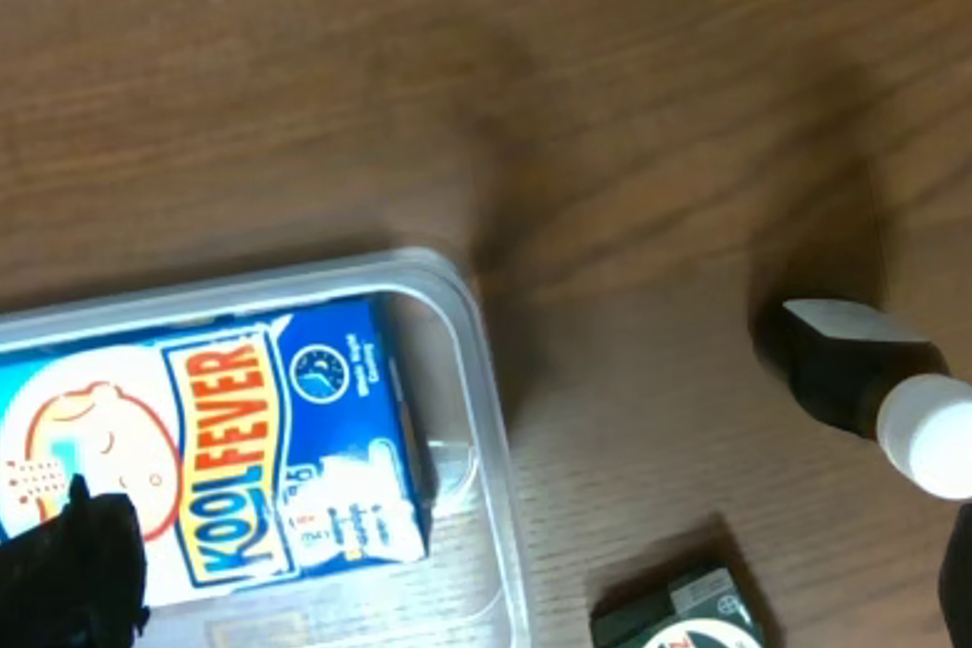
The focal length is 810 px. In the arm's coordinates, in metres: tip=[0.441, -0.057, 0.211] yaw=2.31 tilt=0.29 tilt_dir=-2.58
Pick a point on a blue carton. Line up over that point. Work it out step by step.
Blue carton: at (230, 417)
Going straight down, the gripper lands at: (514, 276)
Gap right in the image: about -0.105 m
Gap up in the image: about -0.047 m
Image right, in the arm's axes = (cos(yaw), sin(yaw)) = (cos(2.31), sin(2.31)) = (-0.674, 0.739)
Image up, in the arm's axes = (-sin(yaw), cos(yaw)) = (-0.739, -0.674)
Move = gap right * image right + gap up * image up = -0.105 * (-0.674, 0.739) + (-0.047) * (-0.739, -0.674) = (0.106, -0.046) m
Target = tip + move = (0.441, -0.057) + (0.106, -0.046) = (0.547, -0.103) m
Distance to move = sqrt(0.106^2 + (-0.046)^2) = 0.116 m
Lined up to begin with (within 0.02 m)? 0.116 >= 0.02, so no
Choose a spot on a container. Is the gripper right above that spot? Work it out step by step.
Container: at (402, 636)
Going straight down, the gripper lands at: (514, 276)
Gap right in the image: about -0.049 m
Gap up in the image: about -0.158 m
Image right, in the arm's axes = (cos(yaw), sin(yaw)) = (cos(2.31), sin(2.31)) = (-0.674, 0.739)
Image up, in the arm's axes = (-sin(yaw), cos(yaw)) = (-0.739, -0.674)
Move = gap right * image right + gap up * image up = -0.049 * (-0.674, 0.739) + (-0.158) * (-0.739, -0.674) = (0.150, 0.070) m
Target = tip + move = (0.441, -0.057) + (0.150, 0.070) = (0.591, 0.013) m
Distance to move = sqrt(0.150^2 + 0.070^2) = 0.166 m
Lined up (within 0.02 m)? 0.166 >= 0.02, so no
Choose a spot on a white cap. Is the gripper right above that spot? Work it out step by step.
White cap: at (943, 432)
Going straight down, the gripper lands at: (514, 276)
Gap right in the image: about 0.114 m
Gap up in the image: about -0.027 m
Image right, in the arm's axes = (cos(yaw), sin(yaw)) = (cos(2.31), sin(2.31)) = (-0.674, 0.739)
Image up, in the arm's axes = (-sin(yaw), cos(yaw)) = (-0.739, -0.674)
Move = gap right * image right + gap up * image up = 0.114 * (-0.674, 0.739) + (-0.027) * (-0.739, -0.674) = (-0.057, 0.102) m
Target = tip + move = (0.441, -0.057) + (-0.057, 0.102) = (0.384, 0.045) m
Distance to move = sqrt((-0.057)^2 + 0.102^2) = 0.117 m
Lined up (within 0.02 m)? 0.117 >= 0.02, so no
